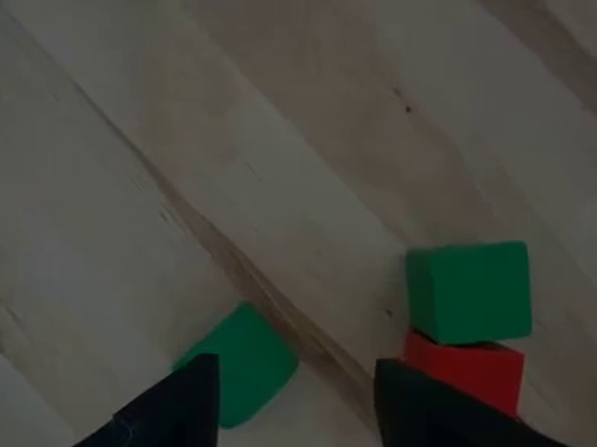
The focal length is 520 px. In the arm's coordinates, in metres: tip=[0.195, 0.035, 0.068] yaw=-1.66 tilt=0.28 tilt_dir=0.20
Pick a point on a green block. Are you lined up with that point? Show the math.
Green block: at (242, 362)
Spot straight below the gripper: (300, 315)
Error right in the image ≈ -0.020 m
Error up in the image ≈ -0.014 m
Image right, in the arm's axes = (cos(yaw), sin(yaw)) = (cos(-1.66), sin(-1.66)) = (-0.089, -0.996)
Image up, in the arm's axes = (-sin(yaw), cos(yaw)) = (0.996, -0.089)
Move = error right · image right + error up · image up = -0.020 · (-0.089, -0.996) + (-0.014) · (0.996, -0.089) = (-0.012, 0.021) m
New position = tip + move = (0.195, 0.035) + (-0.012, 0.021) = (0.183, 0.056) m
Length of the move = √((-0.012)² + 0.021²) = 0.024 m
Lined up (within 0.02 m)? 0.024 ≥ 0.02, so no
